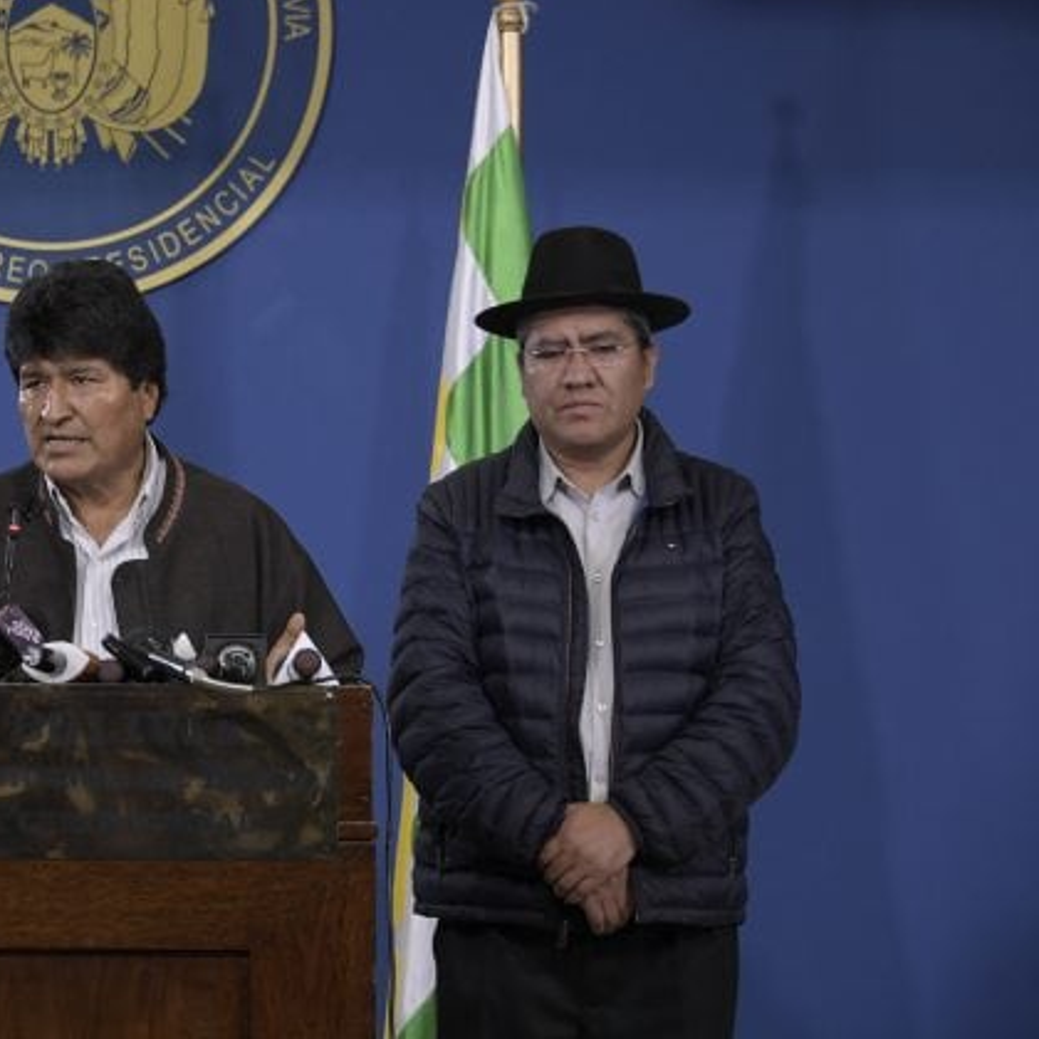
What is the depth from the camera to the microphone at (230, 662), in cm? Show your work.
Edge pixels: (200, 657), (265, 657)
Real size parallel to the image plane ≈ 6.2 cm
Size in the image = 265 - 200 = 65 px
Focal length ≈ 4850 px
Depth = focal length × real size / size in the image = 4850 × 6.2 / 65 = 462.6 cm
